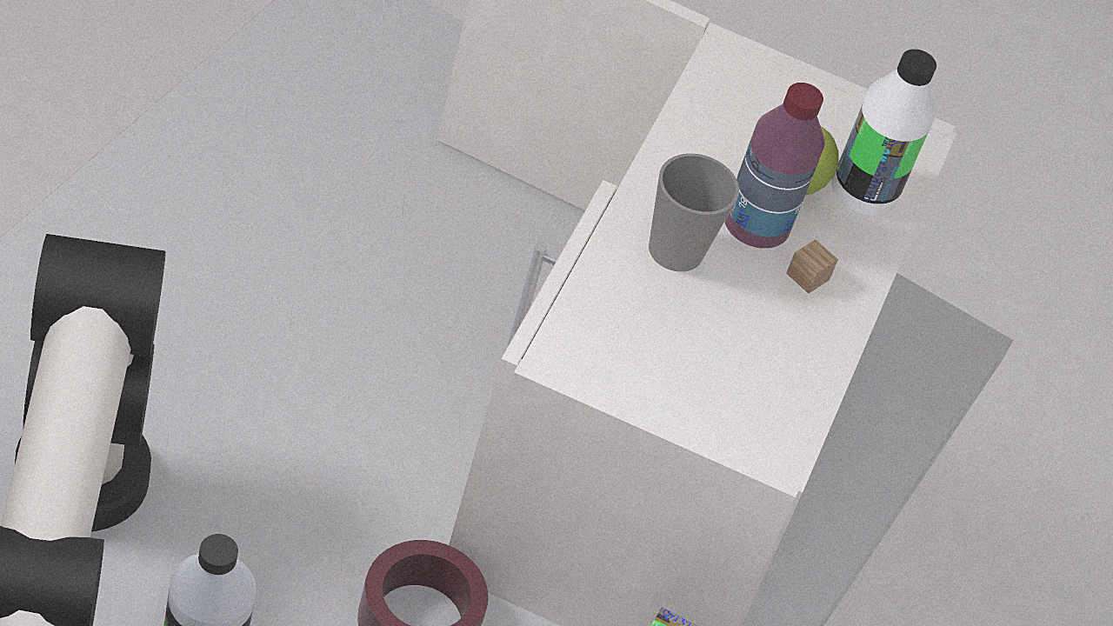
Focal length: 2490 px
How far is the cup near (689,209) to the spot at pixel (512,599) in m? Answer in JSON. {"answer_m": 0.40}
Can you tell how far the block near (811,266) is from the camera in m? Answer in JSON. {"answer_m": 2.07}
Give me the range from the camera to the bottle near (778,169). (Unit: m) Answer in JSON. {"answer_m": 2.04}
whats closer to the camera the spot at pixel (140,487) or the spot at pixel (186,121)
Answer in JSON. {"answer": "spot at pixel (140,487)"}
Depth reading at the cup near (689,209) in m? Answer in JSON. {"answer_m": 2.00}
